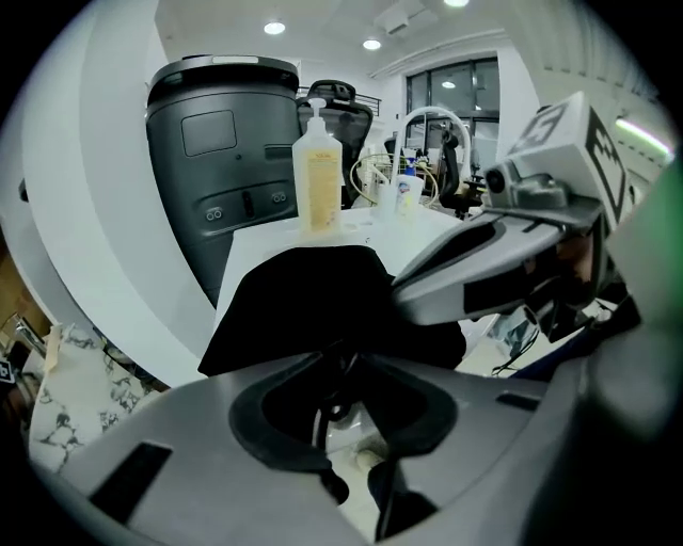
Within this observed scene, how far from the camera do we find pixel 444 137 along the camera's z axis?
1.25m

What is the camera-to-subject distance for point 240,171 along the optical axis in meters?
0.41

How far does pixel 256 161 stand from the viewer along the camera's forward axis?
423mm

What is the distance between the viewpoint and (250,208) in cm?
48.2

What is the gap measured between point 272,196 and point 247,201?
0.09 metres

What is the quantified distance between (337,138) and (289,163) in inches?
22.58

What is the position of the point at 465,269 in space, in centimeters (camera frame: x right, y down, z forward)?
(6.3, -0.2, 7.1)

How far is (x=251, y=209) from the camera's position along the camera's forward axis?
48.5 centimetres

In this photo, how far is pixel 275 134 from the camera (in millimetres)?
421

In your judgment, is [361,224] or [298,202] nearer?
[298,202]

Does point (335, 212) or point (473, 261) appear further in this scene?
point (335, 212)

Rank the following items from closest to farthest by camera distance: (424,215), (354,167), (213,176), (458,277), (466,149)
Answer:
(458,277) < (466,149) < (213,176) < (424,215) < (354,167)

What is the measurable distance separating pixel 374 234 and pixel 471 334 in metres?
0.37

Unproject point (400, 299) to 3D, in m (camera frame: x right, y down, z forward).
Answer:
(0.035, 0.016, 0.092)

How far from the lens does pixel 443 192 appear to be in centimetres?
146.1

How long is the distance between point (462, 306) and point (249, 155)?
61.9 centimetres

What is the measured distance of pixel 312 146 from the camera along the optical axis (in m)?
0.27
